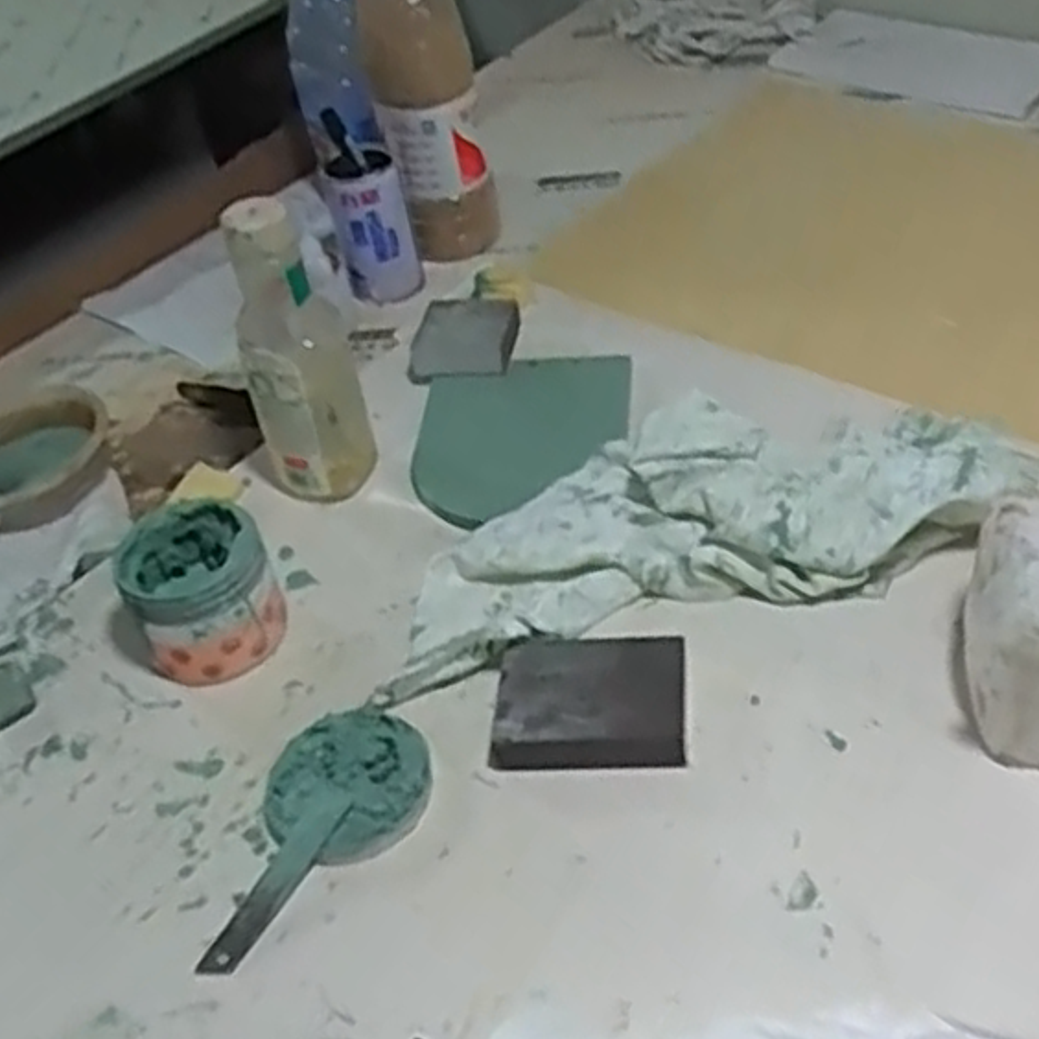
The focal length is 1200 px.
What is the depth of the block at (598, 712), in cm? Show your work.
Opposite edges: (495, 703), (685, 703)
Real size: about 10.0 cm
Size in pixels = 685 - 495 = 190 px
Depth = focal length * real size / size in pixels = 1200 * 10.0 / 190 = 63.2 cm
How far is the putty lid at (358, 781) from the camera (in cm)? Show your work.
Opposite edges: (266, 784), (432, 784)
Real size: about 8.5 cm
Size in pixels = 432 - 266 = 166 px
Depth = focal length * real size / size in pixels = 1200 * 8.5 / 166 = 61.4 cm
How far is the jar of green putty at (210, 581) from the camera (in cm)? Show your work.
Opposite edges: (162, 506), (236, 677)
Real size: about 10.7 cm
Size in pixels = sqrt((236 - 162)^2 + (677 - 506)^2) = 186 px
Depth = focal length * real size / size in pixels = 1200 * 10.7 / 186 = 69.0 cm
